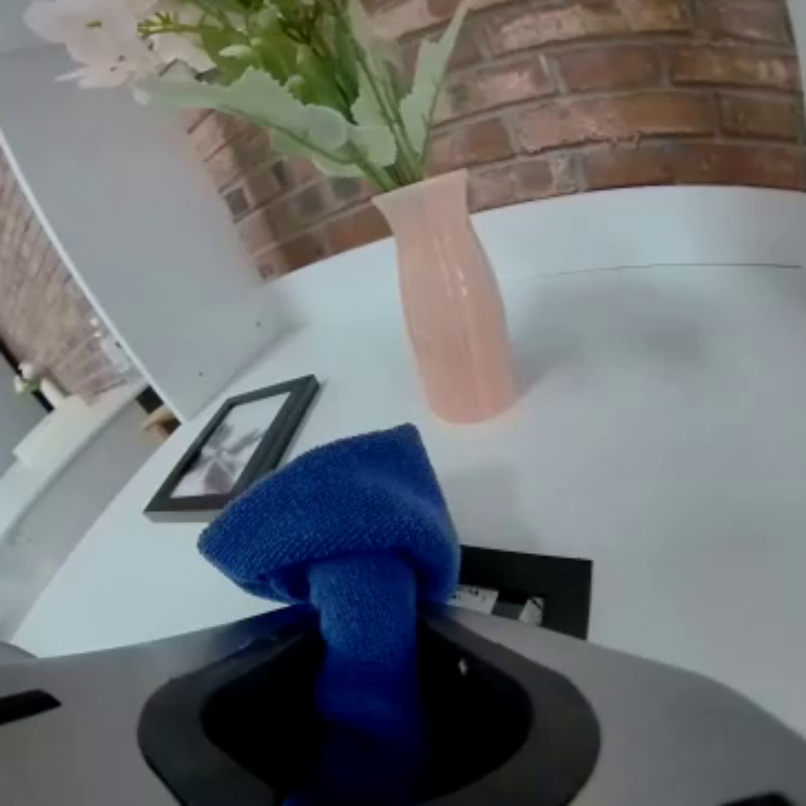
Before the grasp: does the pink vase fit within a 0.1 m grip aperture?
Yep

